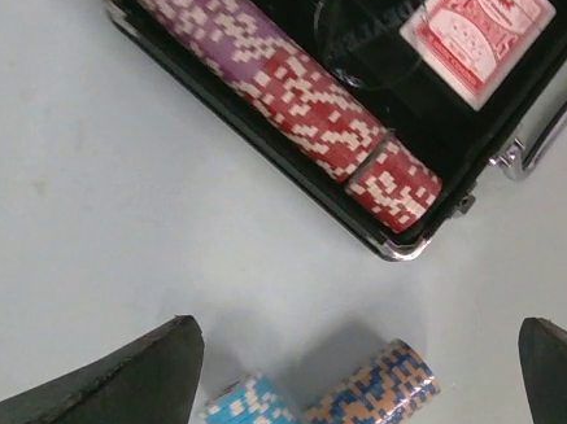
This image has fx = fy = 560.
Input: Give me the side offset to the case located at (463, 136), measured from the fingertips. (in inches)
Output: right by 2.4 in
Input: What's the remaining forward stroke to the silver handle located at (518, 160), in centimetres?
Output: 18.6 cm
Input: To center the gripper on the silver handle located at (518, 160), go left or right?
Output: right
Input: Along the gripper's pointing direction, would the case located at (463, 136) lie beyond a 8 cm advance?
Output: yep
